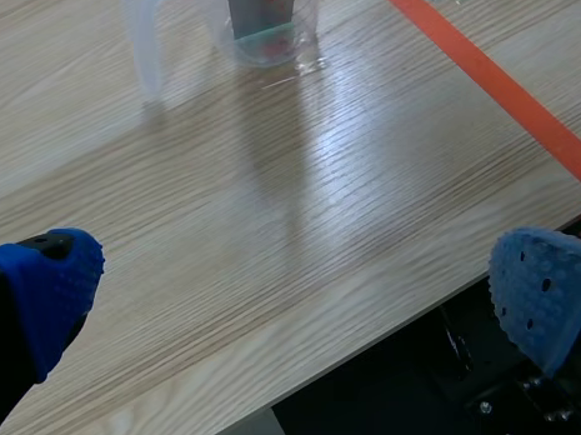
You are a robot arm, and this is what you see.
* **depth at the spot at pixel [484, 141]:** 12 inches
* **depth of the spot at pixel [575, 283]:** 3 inches
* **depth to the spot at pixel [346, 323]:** 10 inches
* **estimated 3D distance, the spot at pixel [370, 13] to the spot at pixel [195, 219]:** 8 inches
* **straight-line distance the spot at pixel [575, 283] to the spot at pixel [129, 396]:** 9 inches
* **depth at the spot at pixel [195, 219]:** 11 inches
